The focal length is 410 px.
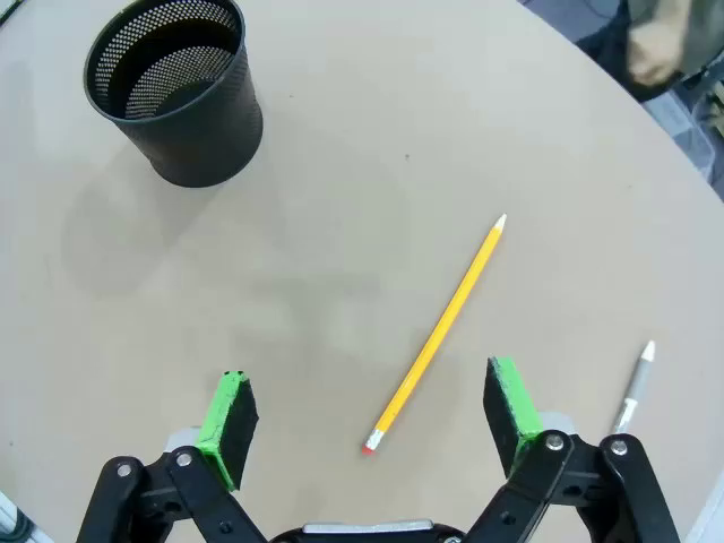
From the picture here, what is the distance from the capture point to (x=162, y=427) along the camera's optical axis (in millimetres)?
224

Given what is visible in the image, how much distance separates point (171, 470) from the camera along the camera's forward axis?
0.08 m

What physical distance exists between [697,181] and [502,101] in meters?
0.24

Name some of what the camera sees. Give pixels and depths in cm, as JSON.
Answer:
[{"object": "silvery-grey pen", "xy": [634, 388], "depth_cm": 26.7}, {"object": "orange pencil", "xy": [438, 333], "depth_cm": 25.0}]

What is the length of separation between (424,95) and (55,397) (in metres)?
0.33

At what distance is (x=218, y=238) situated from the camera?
0.24m

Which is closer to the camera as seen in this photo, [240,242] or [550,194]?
[240,242]

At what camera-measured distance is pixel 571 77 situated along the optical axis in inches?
11.36

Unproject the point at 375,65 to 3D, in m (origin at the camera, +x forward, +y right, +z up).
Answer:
(0.264, 0.008, 0.153)

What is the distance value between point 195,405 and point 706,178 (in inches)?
75.65

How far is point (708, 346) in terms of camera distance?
0.29 meters

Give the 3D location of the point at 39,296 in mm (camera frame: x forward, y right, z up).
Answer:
(217, -221, -11)

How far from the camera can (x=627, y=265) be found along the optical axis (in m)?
0.28

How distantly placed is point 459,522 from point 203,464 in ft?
0.75

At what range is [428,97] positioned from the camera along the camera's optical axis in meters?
0.27

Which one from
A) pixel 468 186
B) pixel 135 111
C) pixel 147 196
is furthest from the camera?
pixel 468 186

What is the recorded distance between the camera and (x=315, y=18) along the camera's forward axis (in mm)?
261

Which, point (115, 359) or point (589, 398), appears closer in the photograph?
point (115, 359)
